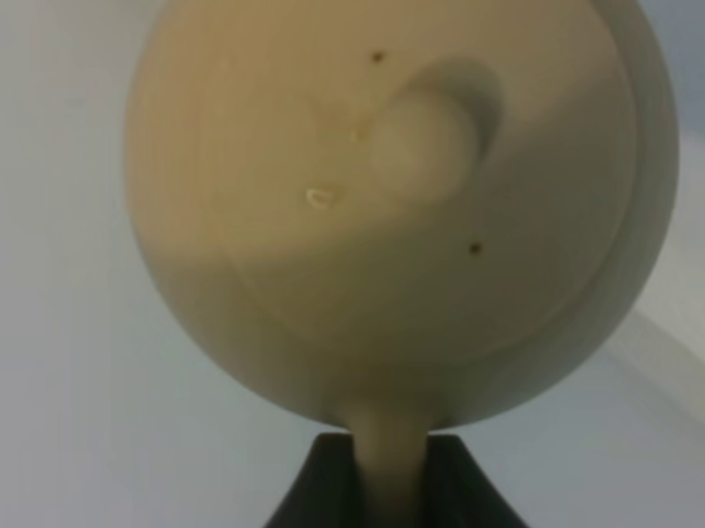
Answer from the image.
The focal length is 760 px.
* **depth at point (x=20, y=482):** 32.8 cm
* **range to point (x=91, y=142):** 30.4 cm
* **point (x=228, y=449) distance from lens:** 34.3 cm
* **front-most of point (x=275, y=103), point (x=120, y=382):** point (x=275, y=103)
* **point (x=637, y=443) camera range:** 31.8 cm
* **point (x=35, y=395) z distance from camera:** 32.1 cm
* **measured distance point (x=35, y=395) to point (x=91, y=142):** 10.7 cm
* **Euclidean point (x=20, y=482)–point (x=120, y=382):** 5.9 cm
